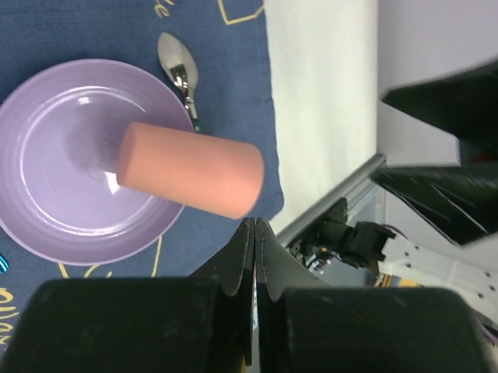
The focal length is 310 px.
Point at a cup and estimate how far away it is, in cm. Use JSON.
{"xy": [191, 177], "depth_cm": 27.9}
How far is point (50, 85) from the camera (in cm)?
25.9
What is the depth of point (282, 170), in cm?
52.4
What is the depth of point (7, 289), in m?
0.279
